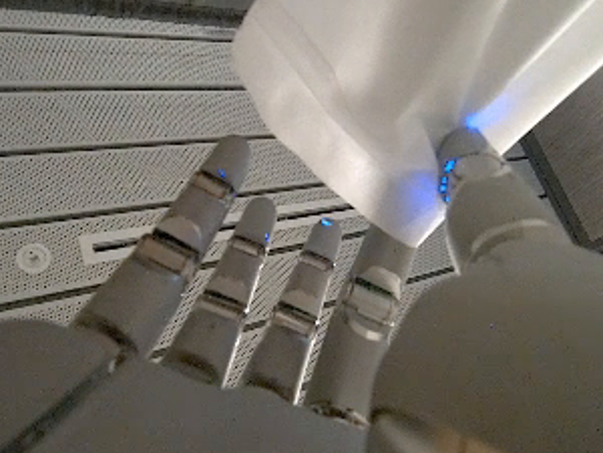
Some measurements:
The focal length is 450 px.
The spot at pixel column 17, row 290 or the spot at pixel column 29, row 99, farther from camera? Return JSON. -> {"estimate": "spot at pixel column 29, row 99"}
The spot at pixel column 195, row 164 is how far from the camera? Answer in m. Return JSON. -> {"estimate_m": 1.48}
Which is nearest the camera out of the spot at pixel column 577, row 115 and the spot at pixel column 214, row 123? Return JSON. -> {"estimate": "spot at pixel column 214, row 123"}
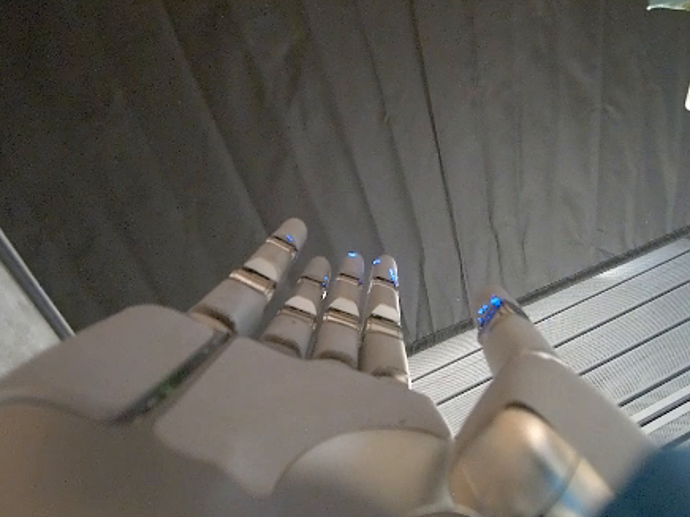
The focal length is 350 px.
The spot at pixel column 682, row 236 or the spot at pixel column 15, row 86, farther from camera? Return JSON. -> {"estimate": "spot at pixel column 682, row 236"}
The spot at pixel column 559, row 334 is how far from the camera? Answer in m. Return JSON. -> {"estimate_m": 1.69}
